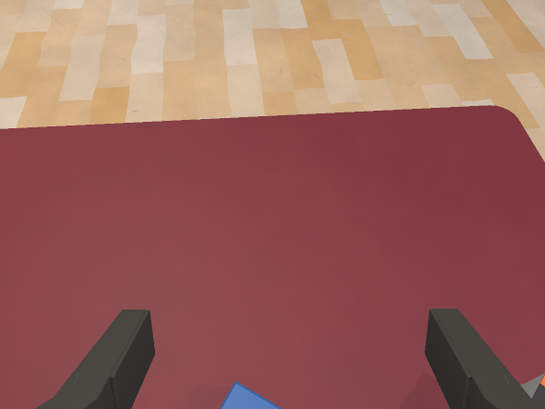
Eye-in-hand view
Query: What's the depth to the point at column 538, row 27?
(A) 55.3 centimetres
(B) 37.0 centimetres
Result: B
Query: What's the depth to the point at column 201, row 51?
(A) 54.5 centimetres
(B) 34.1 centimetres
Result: B
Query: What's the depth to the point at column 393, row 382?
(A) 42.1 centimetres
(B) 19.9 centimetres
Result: B
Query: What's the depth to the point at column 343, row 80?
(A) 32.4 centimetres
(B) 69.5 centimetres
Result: A
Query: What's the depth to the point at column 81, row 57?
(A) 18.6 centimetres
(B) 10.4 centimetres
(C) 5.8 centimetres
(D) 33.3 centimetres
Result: D
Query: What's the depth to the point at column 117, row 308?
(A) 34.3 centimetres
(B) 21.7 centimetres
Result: B
